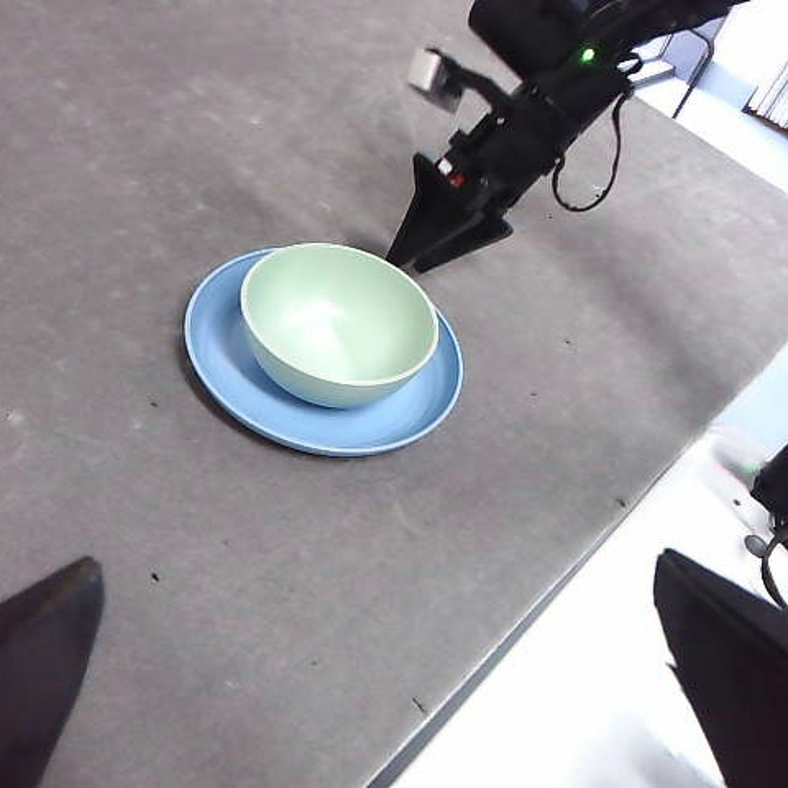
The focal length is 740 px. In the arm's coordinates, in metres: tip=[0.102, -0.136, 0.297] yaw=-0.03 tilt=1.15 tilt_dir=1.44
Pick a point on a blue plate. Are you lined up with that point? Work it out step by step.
Blue plate: pixel (404, 417)
Spot straight below the gripper: below the image
Gap right in the image ≈ 0.074 m
Gap up in the image ≈ 0.289 m
Image right, in the arm's axes = (cos(yaw), sin(yaw)) = (cos(-0.03), sin(-0.03)) = (1.000, -0.030)
Image up, in the arm's axes = (-sin(yaw), cos(yaw)) = (0.030, 1.000)
Move = gap right · image right + gap up · image up = 0.074 · (1.000, -0.030) + 0.289 · (0.030, 1.000) = (0.083, 0.287) m
Target = tip + move = (0.102, -0.136) + (0.083, 0.287) = (0.185, 0.151) m
Distance to move = √(0.083² + 0.287²) = 0.299 m
Lined up (within 0.02 m)? 0.299 ≥ 0.02, so no
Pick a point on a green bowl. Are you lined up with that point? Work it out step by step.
Green bowl: pixel (342, 327)
Spot straight below the gripper: below the image
Gap right in the image ≈ 0.025 m
Gap up in the image ≈ 0.364 m
Image right, in the arm's axes = (cos(yaw), sin(yaw)) = (cos(-0.03), sin(-0.03)) = (1.000, -0.030)
Image up, in the arm's axes = (-sin(yaw), cos(yaw)) = (0.030, 1.000)
Move = gap right · image right + gap up · image up = 0.025 · (1.000, -0.030) + 0.364 · (0.030, 1.000) = (0.036, 0.363) m
Target = tip + move = (0.102, -0.136) + (0.036, 0.363) = (0.138, 0.227) m
Distance to move = √(0.036² + 0.363²) = 0.365 m
Lined up (within 0.02 m)? 0.365 ≥ 0.02, so no
